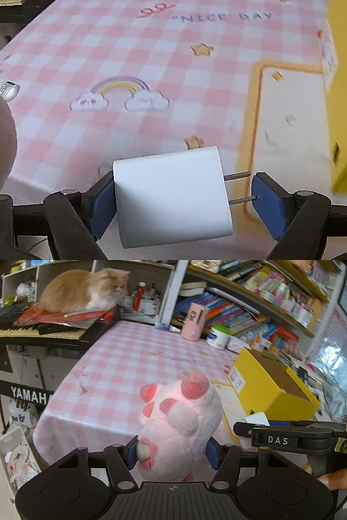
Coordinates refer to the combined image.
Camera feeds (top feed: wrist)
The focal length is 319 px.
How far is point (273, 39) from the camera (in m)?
0.40
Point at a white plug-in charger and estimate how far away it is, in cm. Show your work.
Position in the image: (171, 196)
Edge pixels: (116, 206), (226, 191)
Apparent size = √((226 - 116)² + (206 - 191)²) = 111 px
Actual size ≈ 4.5 cm
Distance = focal length · actual size / apparent size = 319 · 4.5 / 111 = 12.9 cm
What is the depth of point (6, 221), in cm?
6.9
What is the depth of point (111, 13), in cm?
46.5
